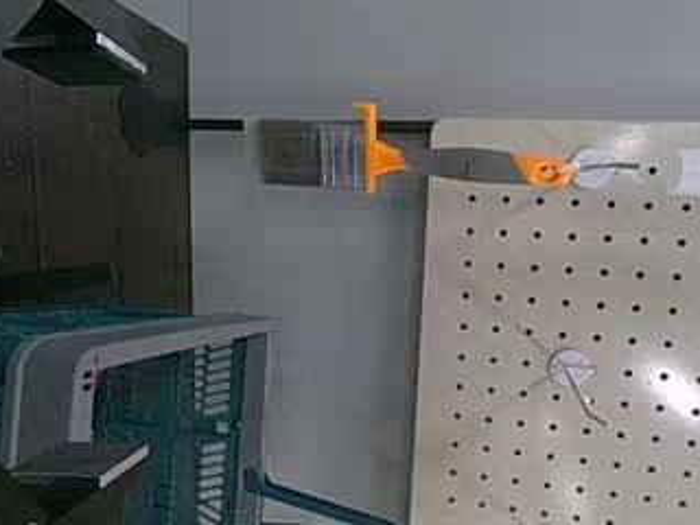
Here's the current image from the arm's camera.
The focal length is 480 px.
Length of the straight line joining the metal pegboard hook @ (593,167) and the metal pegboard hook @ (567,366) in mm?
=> 174 mm.
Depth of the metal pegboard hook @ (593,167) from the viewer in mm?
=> 362 mm.
